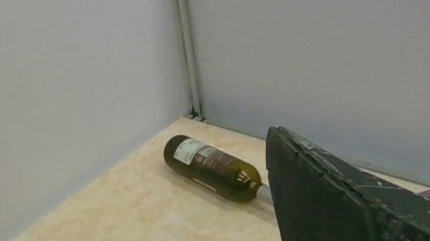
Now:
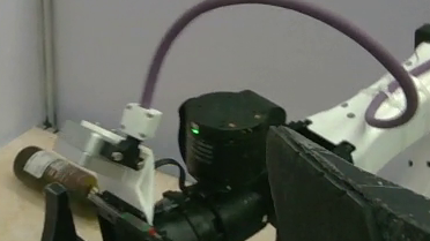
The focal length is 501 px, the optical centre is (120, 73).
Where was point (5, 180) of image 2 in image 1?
[157, 168]
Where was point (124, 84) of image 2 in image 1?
[265, 68]
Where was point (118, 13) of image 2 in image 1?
out of view
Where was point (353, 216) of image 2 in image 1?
on the gripper
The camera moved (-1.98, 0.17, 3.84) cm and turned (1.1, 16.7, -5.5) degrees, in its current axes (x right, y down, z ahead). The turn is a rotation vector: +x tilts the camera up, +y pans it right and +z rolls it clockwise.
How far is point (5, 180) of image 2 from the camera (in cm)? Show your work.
Same point in image 1: (157, 168)
Lens distortion: small
Corrected for the turn = (157, 168) rotated by (-1.1, -16.7, 5.5) degrees = (-1, 176)
Parallax in x = -1 − 5 = -6 px, too small to triangulate
Depth by eye ≈ 99.8 cm
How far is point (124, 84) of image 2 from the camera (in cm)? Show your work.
Same point in image 1: (265, 68)
Lens distortion: small
Corrected for the turn = (265, 68) rotated by (-1.1, -16.7, 5.5) degrees = (115, 84)
Parallax in x = 115 − 124 = -9 px, too small to triangulate
Depth by eye ≈ 110.1 cm
